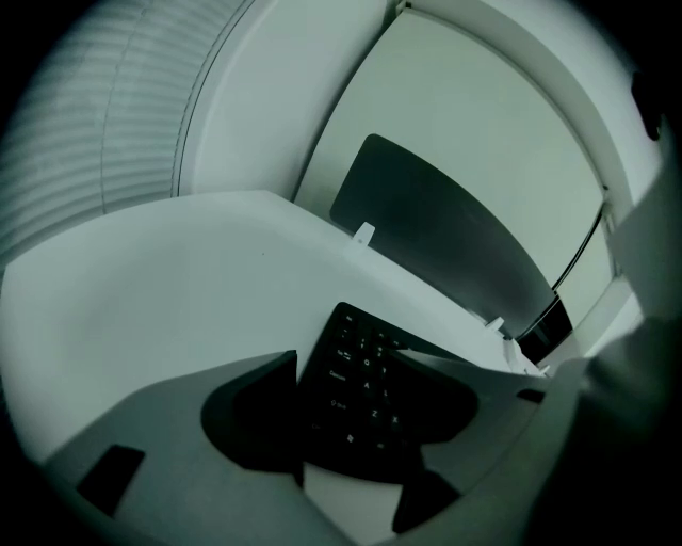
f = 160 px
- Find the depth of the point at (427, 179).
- 12.4 in
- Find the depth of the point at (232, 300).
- 5.7 in
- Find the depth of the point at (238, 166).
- 12.7 in
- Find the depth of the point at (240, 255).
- 7.9 in
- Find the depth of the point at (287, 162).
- 18.7 in
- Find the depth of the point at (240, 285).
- 6.5 in
